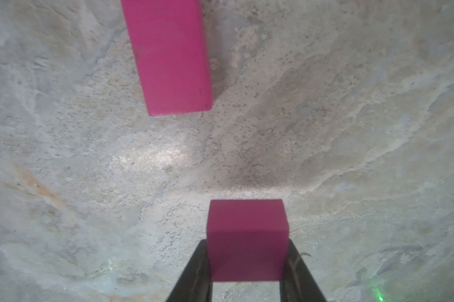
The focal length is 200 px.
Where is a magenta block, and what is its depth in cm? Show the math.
Pixel: (248, 228)
Edges: (207, 240), (288, 240)
Apparent size = 288 - 207 = 81 px
True size ≈ 3.2 cm
Distance = focal length · true size / apparent size = 200 · 3.2 / 81 = 7.9 cm
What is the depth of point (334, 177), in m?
0.12
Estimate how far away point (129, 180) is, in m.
0.12
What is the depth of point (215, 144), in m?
0.12
